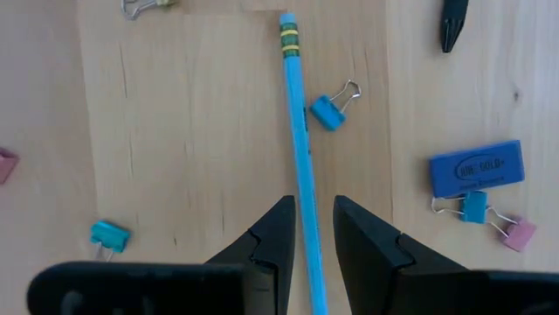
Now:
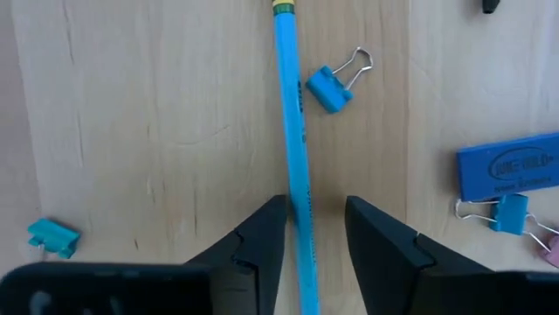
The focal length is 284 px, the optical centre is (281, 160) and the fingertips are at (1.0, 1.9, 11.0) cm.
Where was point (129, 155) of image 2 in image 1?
[170, 167]
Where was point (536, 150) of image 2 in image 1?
[491, 156]
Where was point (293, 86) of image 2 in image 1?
[300, 110]
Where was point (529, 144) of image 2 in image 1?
[485, 152]
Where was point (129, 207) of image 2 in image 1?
[169, 210]
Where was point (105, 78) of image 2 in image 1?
[152, 107]
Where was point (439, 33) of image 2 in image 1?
[411, 68]
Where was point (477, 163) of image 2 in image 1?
[445, 167]
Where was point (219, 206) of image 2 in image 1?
[242, 205]
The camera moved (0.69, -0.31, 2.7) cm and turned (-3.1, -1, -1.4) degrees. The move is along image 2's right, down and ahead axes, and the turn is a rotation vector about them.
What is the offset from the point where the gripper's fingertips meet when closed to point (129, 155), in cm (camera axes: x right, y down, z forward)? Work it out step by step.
In image 1: (170, 167)
Lens distortion: small
Without the rotation = (170, 167) rotated by (3.1, 1, 1.4) degrees = (176, 149)
Parallax in x = 176 − 129 = 47 px
Pixels from centre = 176 − 281 = -105 px
Depth = (focal length × move right − pixels from centre × move ahead) / parallax = (284 × 0.69 − (-105) × 2.7) / 47 = (195.96 − (-283.5)) / 47 = 479.46 / 47 = 10.2 cm
Right of the camera = (x − centre x) × depth / focal length = (129 − 281) × 10.2 / 284 = -5.5 cm
Down from the camera = (y − centre y) × depth / focal length = (155 − 160) × 10.2 / 284 = -0.2 cm
From the fingertips = (right, down, depth) − fingertips = (-5.5, -0.2, 10.2) − (1.0, 1.9, 11.0) = (-6.5, -2.1, -0.8) cm
Between the fingers? no
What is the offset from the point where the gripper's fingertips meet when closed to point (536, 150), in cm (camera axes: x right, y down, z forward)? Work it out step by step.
In image 1: (491, 156)
Lens distortion: small
Without the rotation = (491, 156) rotated by (3.1, 1, 1.4) degrees = (499, 146)
Parallax in x = 499 − 536 = -37 px
Pixels from centre = 499 − 281 = 218 px
Depth = (focal length × move right − pixels from centre × move ahead) / parallax = (284 × 0.69 − 218 × 2.7) / (-37) = (195.96 − 588.6) / (-37) = -392.64 / (-37) = 10.6 cm
Right of the camera ≈ 9.7 cm
Down from the camera ≈ -0.3 cm
From the fingertips = (right, down, depth) − fingertips = (9.7, -0.3, 10.6) − (1.0, 1.9, 11.0) = (8.7, -2.2, -0.4) cm
Between the fingers? no
